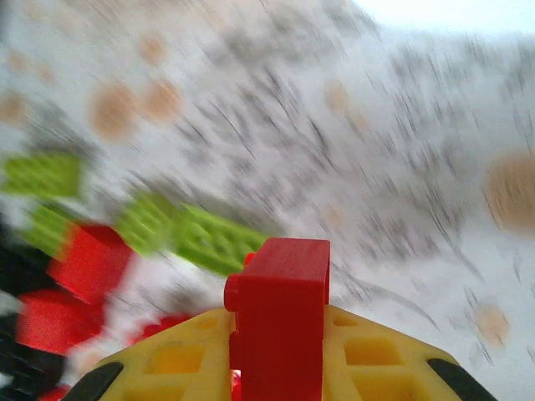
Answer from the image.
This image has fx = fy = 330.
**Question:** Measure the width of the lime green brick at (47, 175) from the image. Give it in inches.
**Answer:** About 1.2 in.

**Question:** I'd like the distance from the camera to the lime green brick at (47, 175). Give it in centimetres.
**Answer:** It's 22.7 cm away.

